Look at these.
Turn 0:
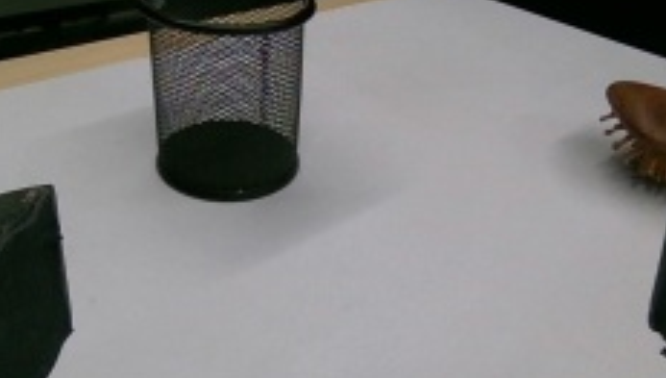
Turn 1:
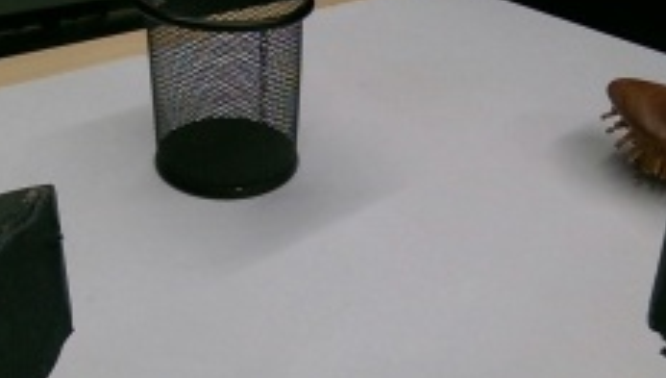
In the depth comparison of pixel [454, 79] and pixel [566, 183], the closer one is pixel [566, 183].
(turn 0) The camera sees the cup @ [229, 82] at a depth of 30 cm.
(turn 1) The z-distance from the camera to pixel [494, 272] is 31 cm.
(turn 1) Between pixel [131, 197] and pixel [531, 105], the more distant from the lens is pixel [531, 105].
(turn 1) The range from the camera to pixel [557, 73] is 53 cm.
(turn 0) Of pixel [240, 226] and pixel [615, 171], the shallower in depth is pixel [240, 226].
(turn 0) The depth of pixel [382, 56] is 54 cm.
